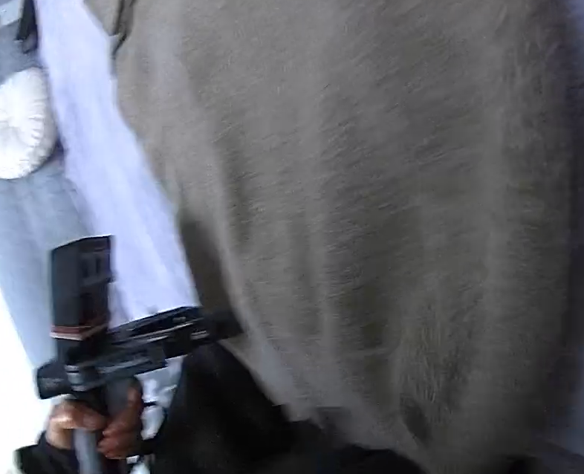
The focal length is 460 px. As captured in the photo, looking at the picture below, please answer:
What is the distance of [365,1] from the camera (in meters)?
0.122

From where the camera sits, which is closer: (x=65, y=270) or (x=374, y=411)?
(x=374, y=411)

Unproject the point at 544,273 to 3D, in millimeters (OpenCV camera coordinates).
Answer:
(58, 7, 94)

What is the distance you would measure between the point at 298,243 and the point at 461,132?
9.0 centimetres

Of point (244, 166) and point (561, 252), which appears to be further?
point (244, 166)

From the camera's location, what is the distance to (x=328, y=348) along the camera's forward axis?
0.186 metres

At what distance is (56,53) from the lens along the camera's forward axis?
0.982 m

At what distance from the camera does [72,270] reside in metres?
0.319

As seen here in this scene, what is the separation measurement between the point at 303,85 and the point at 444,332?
97 millimetres

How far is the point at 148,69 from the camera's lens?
0.313 meters

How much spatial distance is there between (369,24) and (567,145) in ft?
0.227

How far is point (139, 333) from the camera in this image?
0.355 m

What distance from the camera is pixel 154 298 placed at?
77.9cm

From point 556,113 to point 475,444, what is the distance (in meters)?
0.102

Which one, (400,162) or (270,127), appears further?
(270,127)

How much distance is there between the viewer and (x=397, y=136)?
0.130 meters

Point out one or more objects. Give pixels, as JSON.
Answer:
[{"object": "round white cushion", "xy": [17, 123]}]

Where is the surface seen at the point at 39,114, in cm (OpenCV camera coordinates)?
(-88.8, -44.3, 137.2)
